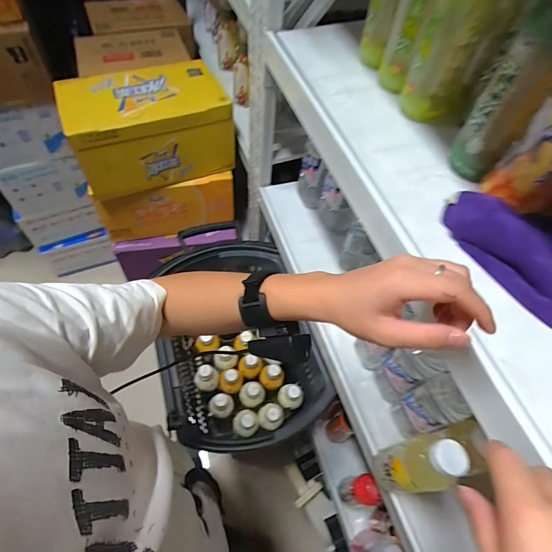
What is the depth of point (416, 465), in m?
0.466
